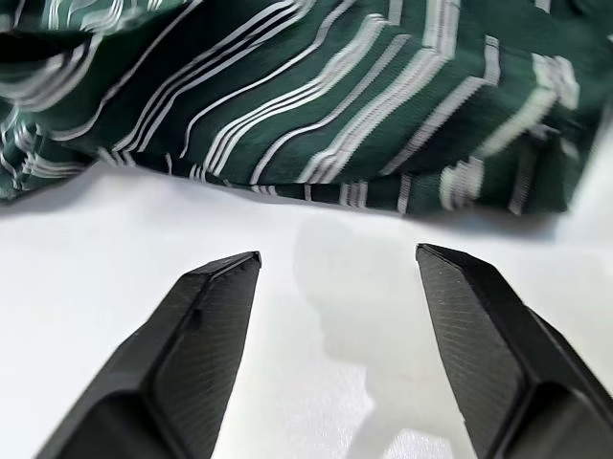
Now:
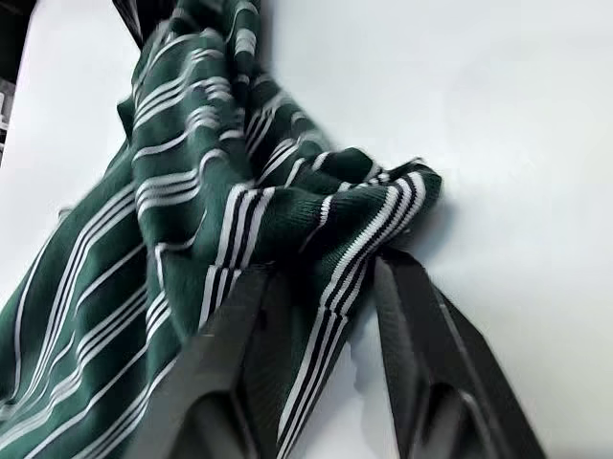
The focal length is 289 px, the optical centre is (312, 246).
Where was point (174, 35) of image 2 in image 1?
out of view
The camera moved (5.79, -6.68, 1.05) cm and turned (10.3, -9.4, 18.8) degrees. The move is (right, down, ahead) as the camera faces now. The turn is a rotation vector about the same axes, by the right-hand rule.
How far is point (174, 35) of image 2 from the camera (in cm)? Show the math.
Same point in image 1: out of view, so can't triangulate
Estimated depth ≈ 15.0 cm
